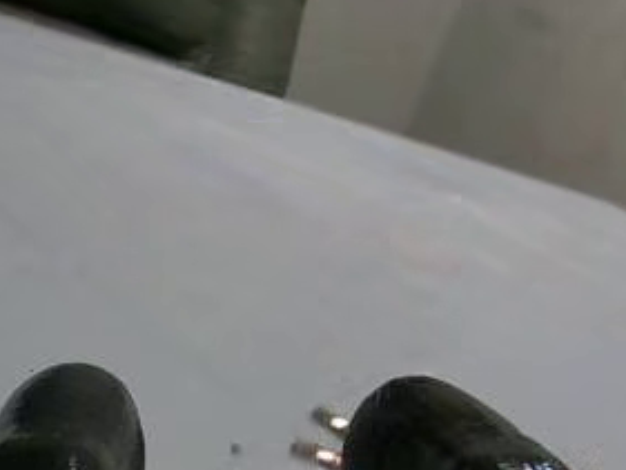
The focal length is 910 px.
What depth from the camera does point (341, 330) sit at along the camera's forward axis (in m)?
0.384

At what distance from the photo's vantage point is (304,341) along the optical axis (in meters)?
0.358

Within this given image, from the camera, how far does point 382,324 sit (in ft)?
1.357

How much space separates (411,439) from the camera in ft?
0.288

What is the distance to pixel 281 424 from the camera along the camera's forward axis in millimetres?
284

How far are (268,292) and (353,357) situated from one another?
54 millimetres

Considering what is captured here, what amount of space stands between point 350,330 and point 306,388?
0.247 ft

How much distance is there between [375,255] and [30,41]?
1.317 feet

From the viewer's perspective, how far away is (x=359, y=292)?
44.3 centimetres

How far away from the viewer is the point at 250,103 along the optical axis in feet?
2.693

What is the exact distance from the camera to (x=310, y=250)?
1.563ft

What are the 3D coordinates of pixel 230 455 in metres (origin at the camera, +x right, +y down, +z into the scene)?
(-0.023, 0.064, 0.255)

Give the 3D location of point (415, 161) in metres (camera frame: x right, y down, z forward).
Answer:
(0.090, -0.064, 0.838)

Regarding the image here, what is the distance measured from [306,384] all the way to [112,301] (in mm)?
77

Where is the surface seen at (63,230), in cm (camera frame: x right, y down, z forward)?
(-10.5, -0.2, 37.2)

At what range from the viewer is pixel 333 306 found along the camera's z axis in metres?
0.411

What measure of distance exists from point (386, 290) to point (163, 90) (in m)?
0.370

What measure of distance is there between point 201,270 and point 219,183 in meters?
0.156
